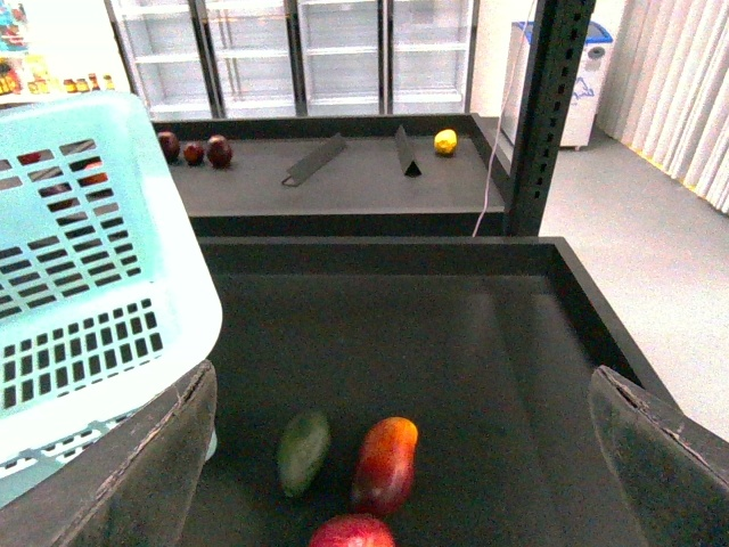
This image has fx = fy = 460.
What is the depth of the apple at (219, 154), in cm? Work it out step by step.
Physical span ~ 9.2 cm
Endpoints: (219, 136), (219, 168)
Apparent span = 168 - 136 = 32 px
Depth = focal length * physical span / apparent span = 460 * 9.2 / 32 = 132.2 cm
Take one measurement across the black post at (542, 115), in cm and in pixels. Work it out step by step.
Physical span ~ 7.0 cm
Endpoints: (521, 110), (564, 121)
Apparent span = sqrt((564 - 521)**2 + (121 - 110)**2) = 44 px
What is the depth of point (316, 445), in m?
0.50
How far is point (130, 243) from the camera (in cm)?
42.9
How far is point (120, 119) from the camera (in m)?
0.36
